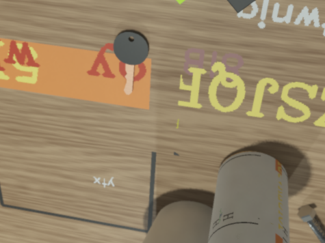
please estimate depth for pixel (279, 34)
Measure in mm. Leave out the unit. 310
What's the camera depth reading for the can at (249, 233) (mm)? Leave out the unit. 292
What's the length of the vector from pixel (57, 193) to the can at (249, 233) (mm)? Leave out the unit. 202
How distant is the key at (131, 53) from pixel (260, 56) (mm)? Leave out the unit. 87
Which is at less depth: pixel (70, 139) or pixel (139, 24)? pixel (139, 24)
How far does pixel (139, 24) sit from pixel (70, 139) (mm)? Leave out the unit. 120
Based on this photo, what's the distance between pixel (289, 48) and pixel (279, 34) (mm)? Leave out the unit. 12
